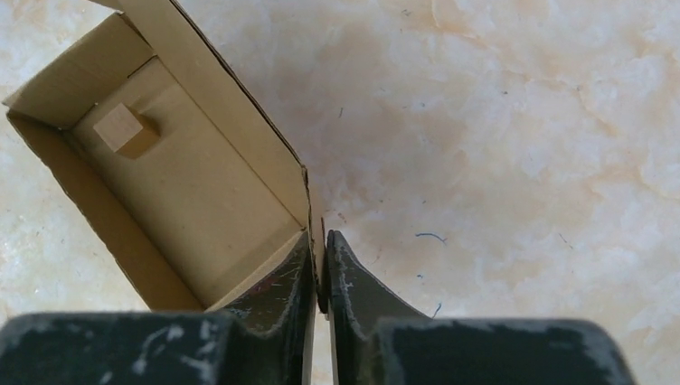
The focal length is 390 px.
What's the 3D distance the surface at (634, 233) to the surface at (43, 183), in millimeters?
418 mm.

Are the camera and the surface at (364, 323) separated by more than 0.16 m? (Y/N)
N.

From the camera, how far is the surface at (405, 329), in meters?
0.033 m.

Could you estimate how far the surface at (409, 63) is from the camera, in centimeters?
26.7 cm.

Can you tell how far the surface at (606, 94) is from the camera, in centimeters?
25.4 cm.

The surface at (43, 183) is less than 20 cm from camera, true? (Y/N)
N.

